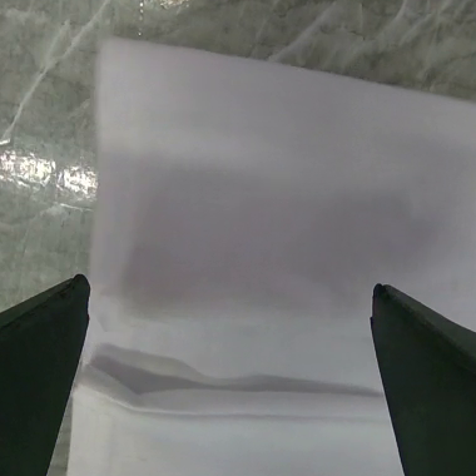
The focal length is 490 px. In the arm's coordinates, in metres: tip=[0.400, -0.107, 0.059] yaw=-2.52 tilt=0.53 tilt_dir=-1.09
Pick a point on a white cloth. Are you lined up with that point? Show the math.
White cloth: pixel (266, 191)
Spot straight below the gripper: (225, 238)
Error right in the image ≈ 0.015 m
Error up in the image ≈ 0.020 m
Image right, in the arm's axes = (cos(yaw), sin(yaw)) = (cos(-2.52), sin(-2.52)) = (-0.813, -0.582)
Image up, in the arm's axes = (-sin(yaw), cos(yaw)) = (0.582, -0.813)
Move = error right × image right + error up × image up = 0.015 × (-0.813, -0.582) + 0.020 × (0.582, -0.813) = (-0.001, -0.025) m
Target = tip + move = (0.400, -0.107) + (-0.001, -0.025) = (0.399, -0.132) m
Length of the move = √((-0.001)² + (-0.025)²) = 0.025 m
Lined up (within 0.02 m)? 0.025 ≥ 0.02, so no
